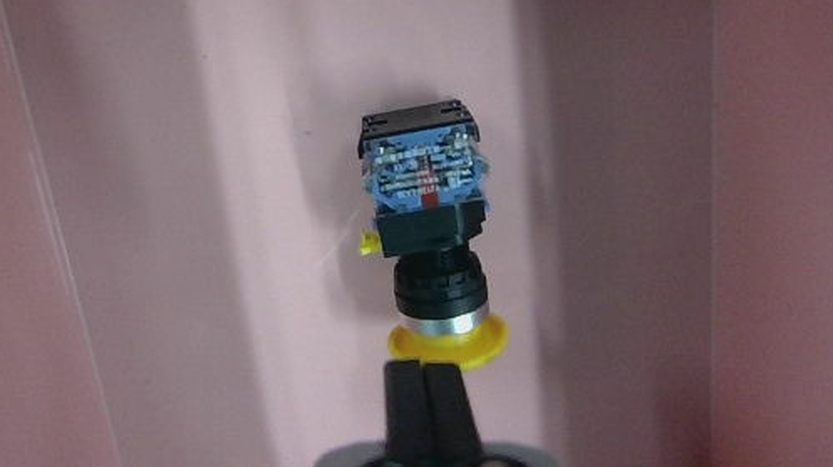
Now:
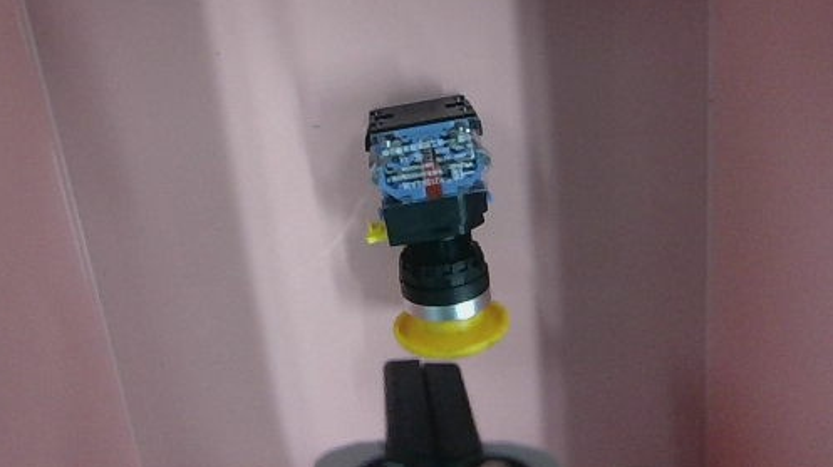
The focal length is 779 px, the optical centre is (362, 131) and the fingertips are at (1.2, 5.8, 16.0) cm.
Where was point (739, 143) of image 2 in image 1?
[746, 146]
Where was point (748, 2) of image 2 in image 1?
[754, 2]
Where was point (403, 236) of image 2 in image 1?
[397, 247]
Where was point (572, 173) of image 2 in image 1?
[572, 179]
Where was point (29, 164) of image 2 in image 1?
[6, 169]
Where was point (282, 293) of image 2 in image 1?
[272, 307]
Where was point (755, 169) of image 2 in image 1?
[762, 173]
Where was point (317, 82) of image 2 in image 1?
[308, 87]
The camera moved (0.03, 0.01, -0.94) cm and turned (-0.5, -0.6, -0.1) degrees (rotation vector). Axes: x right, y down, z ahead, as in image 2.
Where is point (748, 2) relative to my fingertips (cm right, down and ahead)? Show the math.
Same point in image 1: (754, 2)
Lens distortion: small
Without the rotation = (754, 2) rotated by (0.5, 0.6, 0.1) degrees = (765, -5)
Shift in x = 765 - 748 = 17 px
Pixels from centre = 765 - 362 = 403 px
Depth = (focal length * move right - pixels from centre * move ahead) / shift = (779 * 0.03 - 403 * (-0.94)) / 17 = (23.37 - (-378.82)) / 17 = 402.19 / 17 = 23.7 cm
Right of the camera = (x - centre x) * depth / focal length = (748 - 362) * 23.7 / 779 = 11.7 cm
Down from the camera = (y - centre y) * depth / focal length = (2 - 131) * 23.7 / 779 = -3.9 cm
Offset = (right, down, depth) - fingertips = (11.7, -3.9, 23.7) - (1.2, 5.8, 16.0) = (10.5, -9.7, 7.7) cm
Between the fingers? no
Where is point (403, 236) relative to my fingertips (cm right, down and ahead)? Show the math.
Same point in image 1: (397, 247)
Lens distortion: small
Without the rotation = (397, 247) rotated by (0.5, 0.6, 0.1) degrees = (405, 240)
Shift in y = 240 - 236 = 4 px, too small to triangulate
Depth ≈ 23.2 cm
Right of the camera = (x - centre x) * depth / focal length = (403 - 362) * 23.2 / 779 = 1.2 cm
Down from the camera = (y - centre y) * depth / focal length = (236 - 131) * 23.2 / 779 = 3.1 cm
Offset = (right, down, depth) - fingertips = (1.2, 3.1, 23.2) - (1.2, 5.8, 16.0) = (0.0, -2.7, 7.2) cm
Between the fingers? no
